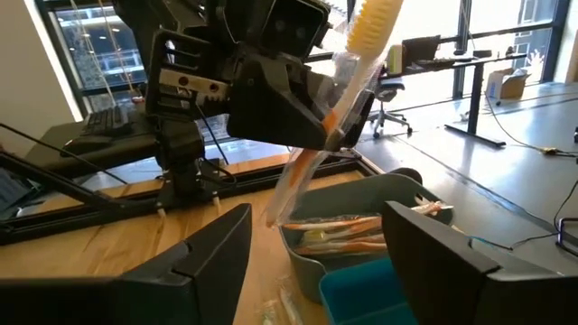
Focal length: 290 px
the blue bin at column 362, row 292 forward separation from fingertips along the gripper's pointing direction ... 14.3 cm.
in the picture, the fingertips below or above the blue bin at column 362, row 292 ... Above.
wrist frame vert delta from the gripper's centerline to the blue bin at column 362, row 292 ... 18.1 cm down.
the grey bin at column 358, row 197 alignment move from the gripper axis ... 8.3 cm right, 14.7 cm down.
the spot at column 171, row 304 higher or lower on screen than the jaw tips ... Lower.
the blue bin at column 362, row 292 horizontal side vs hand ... Right.
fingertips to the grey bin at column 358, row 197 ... 33.9 cm.
